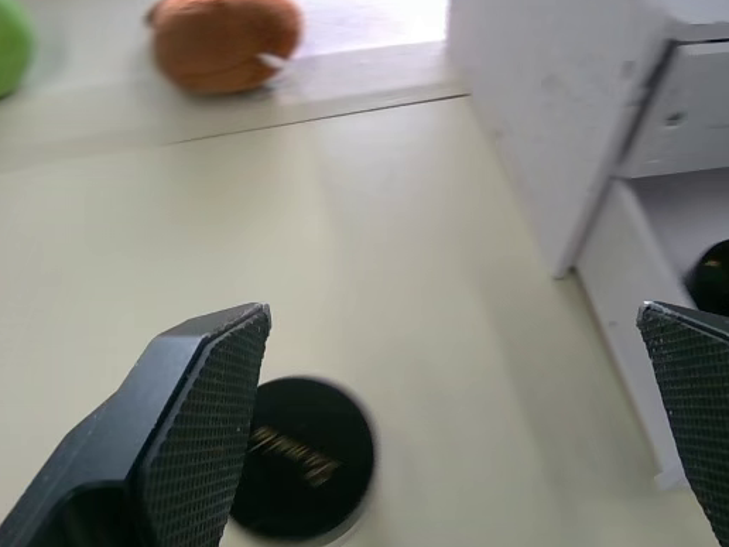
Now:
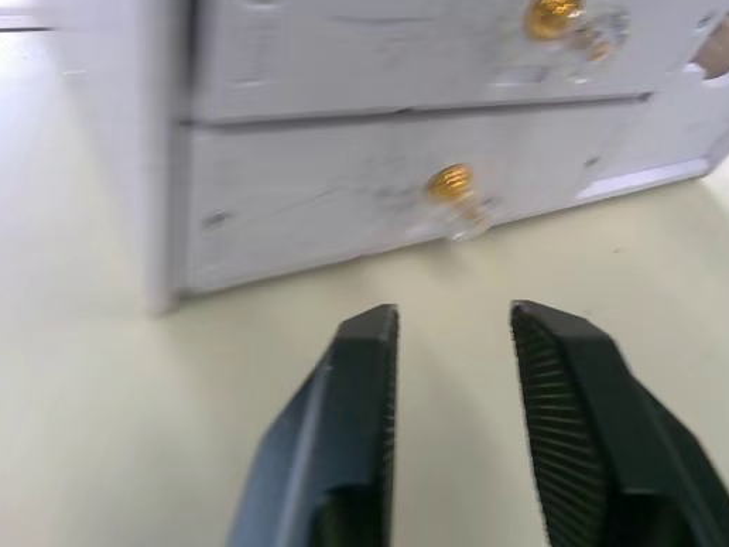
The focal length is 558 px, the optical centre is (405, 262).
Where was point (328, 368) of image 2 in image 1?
on the gripper
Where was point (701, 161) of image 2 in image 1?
out of view
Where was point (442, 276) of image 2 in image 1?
out of view
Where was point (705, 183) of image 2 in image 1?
out of view
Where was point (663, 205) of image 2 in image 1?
out of view
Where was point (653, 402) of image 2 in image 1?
on the gripper
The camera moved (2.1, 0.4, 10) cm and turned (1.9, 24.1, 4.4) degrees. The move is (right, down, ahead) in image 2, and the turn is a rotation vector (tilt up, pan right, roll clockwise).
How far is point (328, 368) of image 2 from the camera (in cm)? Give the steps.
Same point in image 1: it moves with the camera, so can't triangulate
Estimated depth ≈ 7.2 cm
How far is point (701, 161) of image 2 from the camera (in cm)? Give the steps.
Same point in image 1: out of view, so can't triangulate
Estimated depth ≈ 26.7 cm
